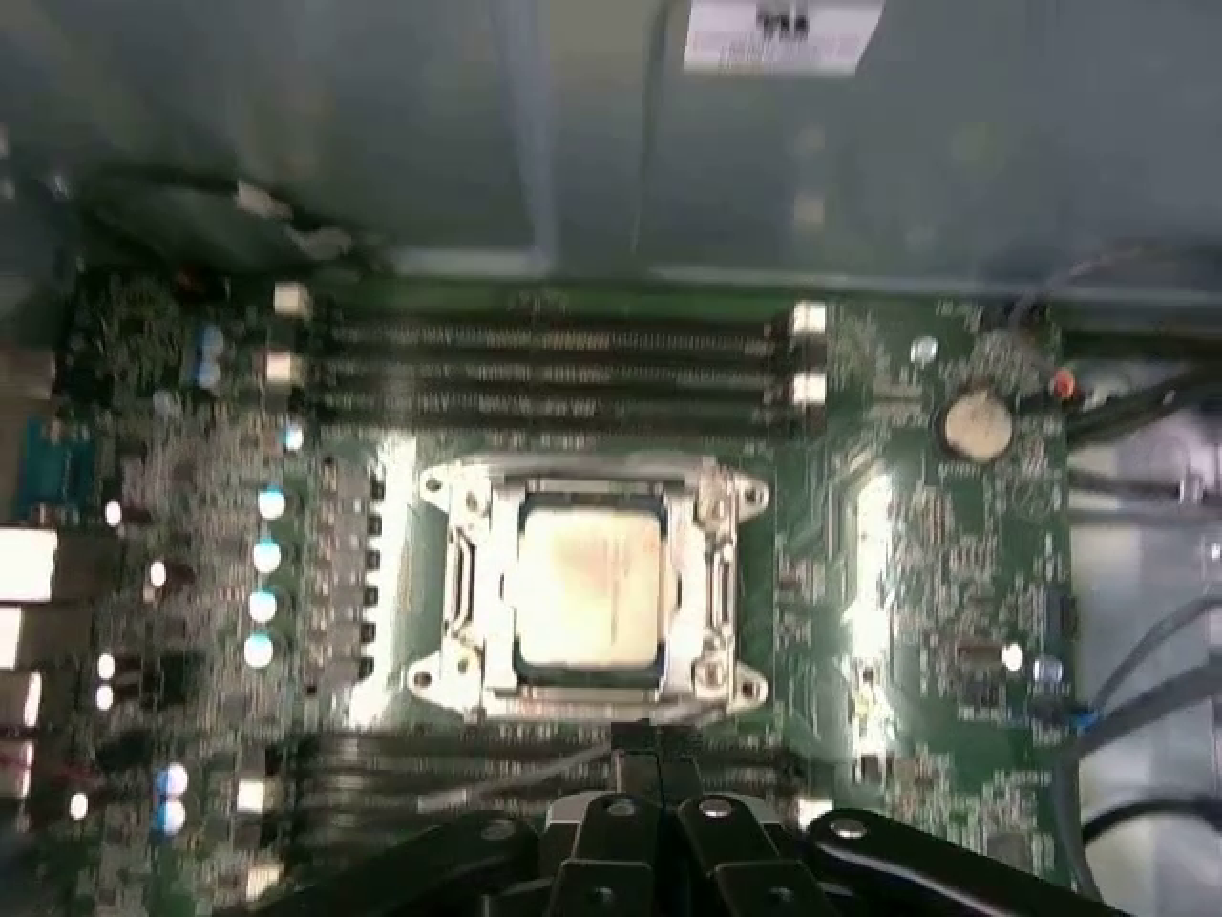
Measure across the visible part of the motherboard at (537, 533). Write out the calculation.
True size ≈ 15.6 cm
Edges: (537, 287), (537, 816)
Size in pixels = 816 − 287 = 529 px
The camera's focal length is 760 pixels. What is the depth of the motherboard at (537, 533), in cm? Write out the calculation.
Distance from the camera = focal length × true size ÷ size in pixels = 760 × 15.6 ÷ 529 = 22.4 cm
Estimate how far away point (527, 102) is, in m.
0.15
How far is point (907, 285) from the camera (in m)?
0.23
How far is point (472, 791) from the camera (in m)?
0.21
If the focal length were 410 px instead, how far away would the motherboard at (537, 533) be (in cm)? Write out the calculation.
Distance from the camera = focal length × true size ÷ size in pixels = 410 × 15.6 ÷ 529 = 12.1 cm
